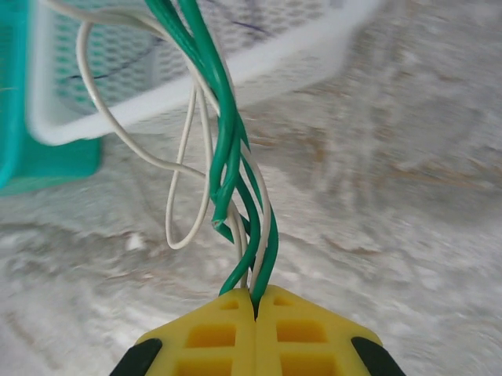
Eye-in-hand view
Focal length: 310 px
The teal basket at (32, 166) is located 25.7 centimeters from the end effector's fingertips.
To center on the white basket at (299, 51), the arm must translate right.
In the wrist camera frame, the gripper points at the white basket at (299, 51) by going up.
